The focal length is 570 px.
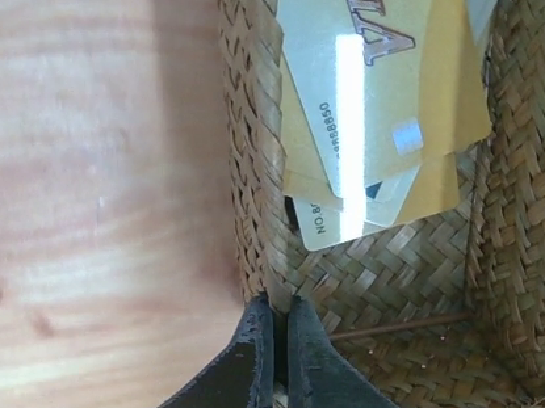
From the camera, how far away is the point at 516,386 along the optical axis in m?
0.164

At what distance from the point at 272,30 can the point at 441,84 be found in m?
0.065

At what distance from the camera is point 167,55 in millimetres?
172

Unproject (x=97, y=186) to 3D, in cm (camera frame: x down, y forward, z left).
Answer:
(-0.5, 18.2, 5.5)

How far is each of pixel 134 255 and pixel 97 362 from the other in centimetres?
4.5

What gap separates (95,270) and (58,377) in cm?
4.6

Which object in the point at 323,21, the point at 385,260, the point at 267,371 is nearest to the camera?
the point at 267,371

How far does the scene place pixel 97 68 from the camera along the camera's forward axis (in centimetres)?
17.0

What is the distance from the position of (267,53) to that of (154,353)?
0.419 feet

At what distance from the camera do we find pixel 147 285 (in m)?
0.197

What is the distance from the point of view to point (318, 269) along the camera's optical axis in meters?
0.190

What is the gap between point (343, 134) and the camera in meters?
0.166

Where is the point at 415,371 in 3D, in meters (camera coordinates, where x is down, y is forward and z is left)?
(0.053, 0.173, -0.045)

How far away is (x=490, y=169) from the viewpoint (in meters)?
0.182

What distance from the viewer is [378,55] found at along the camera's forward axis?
15.9cm

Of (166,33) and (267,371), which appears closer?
(267,371)

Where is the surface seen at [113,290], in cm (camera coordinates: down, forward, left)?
(3.0, 19.6, 5.5)

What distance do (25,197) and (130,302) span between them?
49mm

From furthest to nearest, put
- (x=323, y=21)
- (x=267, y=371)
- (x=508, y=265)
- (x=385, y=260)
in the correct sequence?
1. (x=385, y=260)
2. (x=508, y=265)
3. (x=323, y=21)
4. (x=267, y=371)

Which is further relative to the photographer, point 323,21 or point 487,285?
point 487,285

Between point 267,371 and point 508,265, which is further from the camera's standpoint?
point 508,265

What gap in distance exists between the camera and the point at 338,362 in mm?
98

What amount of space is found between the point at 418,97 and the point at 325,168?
34mm
